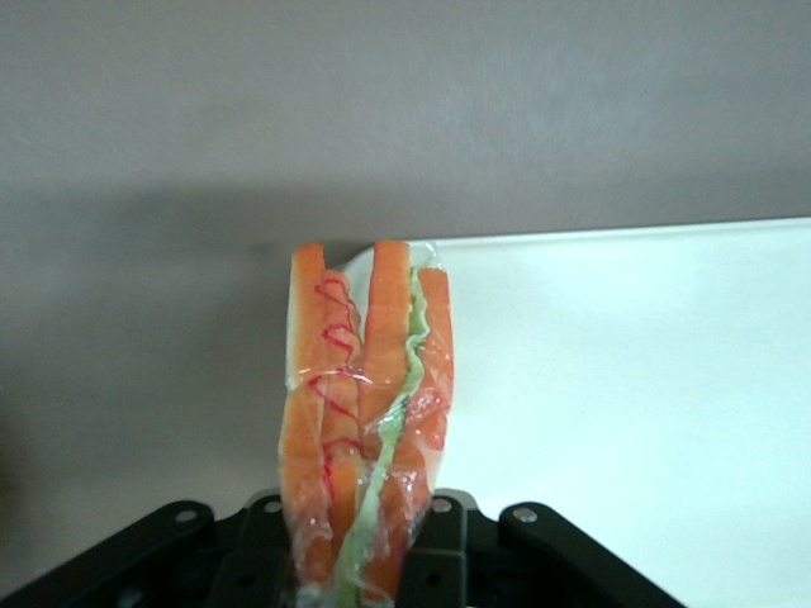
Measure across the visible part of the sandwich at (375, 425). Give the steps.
Actual size ≈ 4.0 cm
Opposite edges: (283, 419), (446, 430)
Size in pixels = √((446 - 283)² + (430 - 419)²) = 163 px
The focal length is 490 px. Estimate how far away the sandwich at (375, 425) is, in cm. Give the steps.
Depth = focal length · actual size / size in pixels = 490 · 4.0 / 163 = 12.0 cm
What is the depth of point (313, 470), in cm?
10.9
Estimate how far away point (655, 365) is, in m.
0.26
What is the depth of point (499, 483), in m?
0.28
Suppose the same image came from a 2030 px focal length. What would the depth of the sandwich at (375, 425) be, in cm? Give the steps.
Depth = focal length · actual size / size in pixels = 2030 · 4.0 / 163 = 49.8 cm
